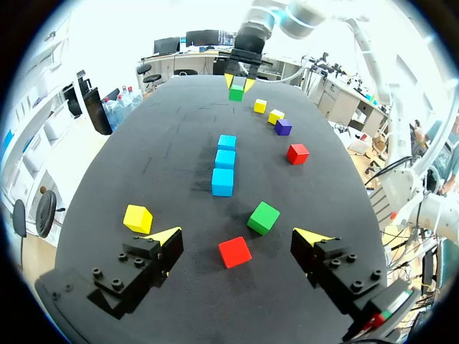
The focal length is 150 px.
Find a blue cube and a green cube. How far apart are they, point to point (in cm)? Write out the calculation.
Blue cube: at (222, 177), depth ~ 21.7 cm
Green cube: at (265, 215), depth ~ 18.6 cm
Offset across the image ~ 7.5 cm
Depth offset = 21.7 - 18.6 = 3.1 cm
Total distance = sqrt(offset across the image**2 + depth offset**2) = sqrt(7.5**2 + 3.1**2) = 8.1 cm
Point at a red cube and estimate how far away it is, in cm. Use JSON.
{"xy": [234, 252], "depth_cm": 15.3}
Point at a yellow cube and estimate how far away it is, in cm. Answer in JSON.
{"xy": [138, 220], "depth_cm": 16.0}
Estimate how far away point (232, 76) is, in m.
0.29
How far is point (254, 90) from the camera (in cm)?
53.9
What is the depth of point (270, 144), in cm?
32.3
